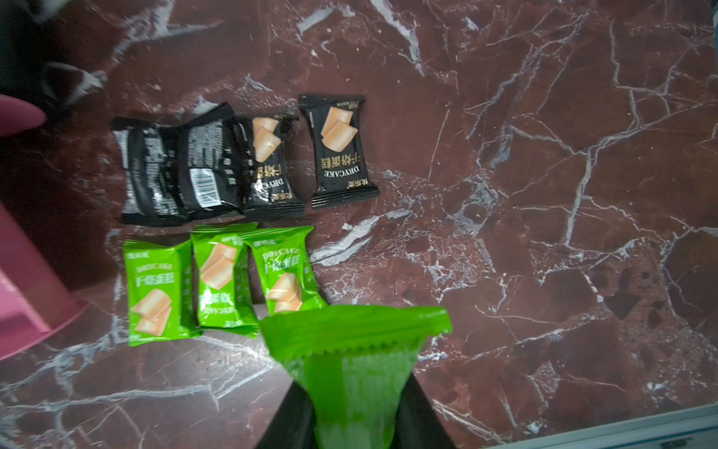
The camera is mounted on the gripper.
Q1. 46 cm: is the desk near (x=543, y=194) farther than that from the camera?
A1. nope

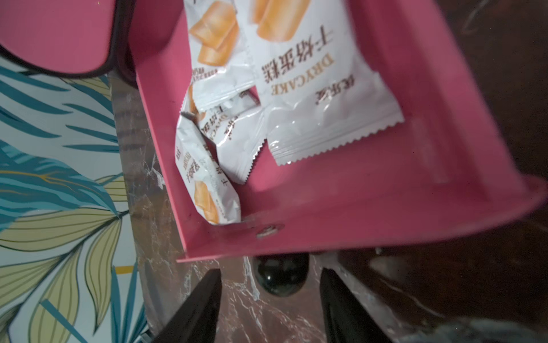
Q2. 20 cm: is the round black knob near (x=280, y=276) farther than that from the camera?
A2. nope

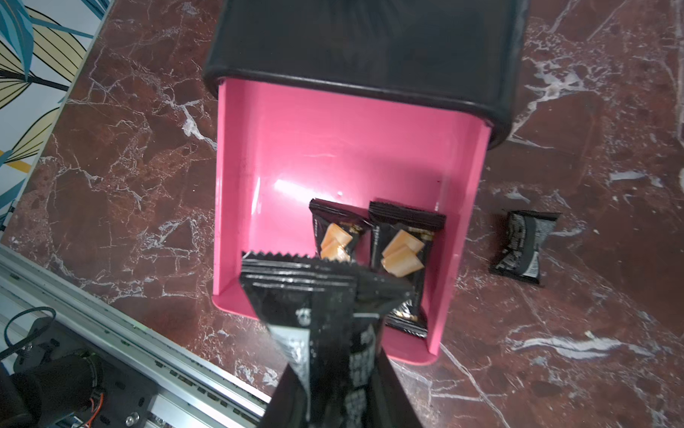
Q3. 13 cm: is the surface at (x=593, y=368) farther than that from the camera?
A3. yep

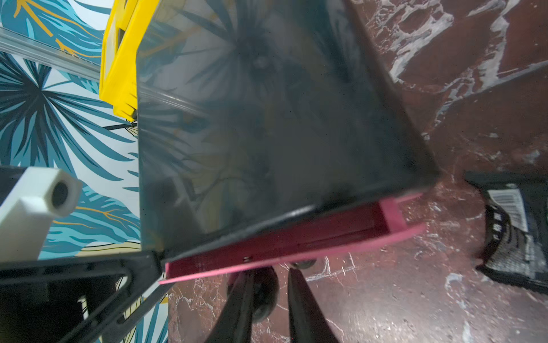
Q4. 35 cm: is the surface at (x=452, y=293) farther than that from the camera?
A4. nope

